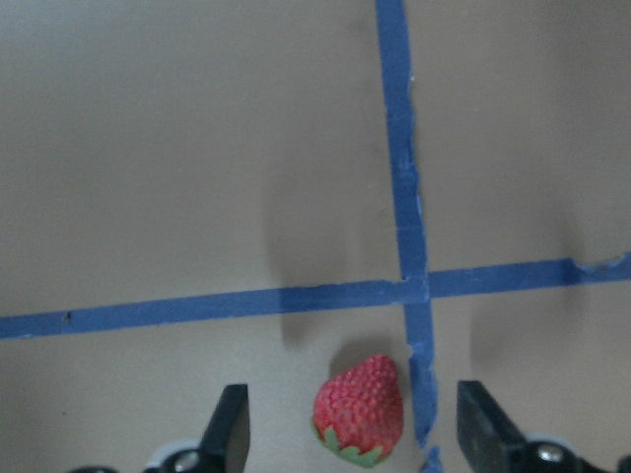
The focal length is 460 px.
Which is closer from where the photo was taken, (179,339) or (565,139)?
(565,139)

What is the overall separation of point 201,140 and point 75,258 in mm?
70

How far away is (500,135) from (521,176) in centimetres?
1.6

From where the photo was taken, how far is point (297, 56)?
157 millimetres

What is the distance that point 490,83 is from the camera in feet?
0.496

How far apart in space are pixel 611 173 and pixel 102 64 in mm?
181

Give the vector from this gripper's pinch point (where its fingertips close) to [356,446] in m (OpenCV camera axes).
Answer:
(0.000, 0.009, -0.015)

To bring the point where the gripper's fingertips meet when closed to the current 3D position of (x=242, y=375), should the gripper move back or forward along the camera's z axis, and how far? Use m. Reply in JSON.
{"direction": "forward", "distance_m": 0.019}

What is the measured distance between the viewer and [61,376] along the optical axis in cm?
19.0

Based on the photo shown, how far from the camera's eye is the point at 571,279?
159mm

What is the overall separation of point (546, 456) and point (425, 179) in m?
0.090

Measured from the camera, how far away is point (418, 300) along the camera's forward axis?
0.546 feet

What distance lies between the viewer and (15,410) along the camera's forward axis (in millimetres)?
195

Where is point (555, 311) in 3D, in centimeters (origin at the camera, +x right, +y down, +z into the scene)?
(8.4, 2.6, 16.2)

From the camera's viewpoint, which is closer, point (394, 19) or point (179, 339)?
point (394, 19)

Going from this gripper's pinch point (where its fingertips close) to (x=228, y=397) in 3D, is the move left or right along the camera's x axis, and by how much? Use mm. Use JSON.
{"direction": "left", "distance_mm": 40}

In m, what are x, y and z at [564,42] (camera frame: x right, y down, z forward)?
(0.079, -0.063, 0.146)

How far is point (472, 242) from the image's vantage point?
0.528 ft

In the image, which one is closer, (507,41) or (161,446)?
(507,41)

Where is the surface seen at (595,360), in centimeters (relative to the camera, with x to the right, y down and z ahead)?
(10.0, 4.4, 16.3)

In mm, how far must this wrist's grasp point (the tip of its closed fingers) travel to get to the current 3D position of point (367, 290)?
40

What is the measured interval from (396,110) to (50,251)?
0.469 feet

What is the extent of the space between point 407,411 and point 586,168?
0.107 metres

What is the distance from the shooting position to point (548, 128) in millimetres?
151

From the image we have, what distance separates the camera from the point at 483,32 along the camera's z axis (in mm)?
149
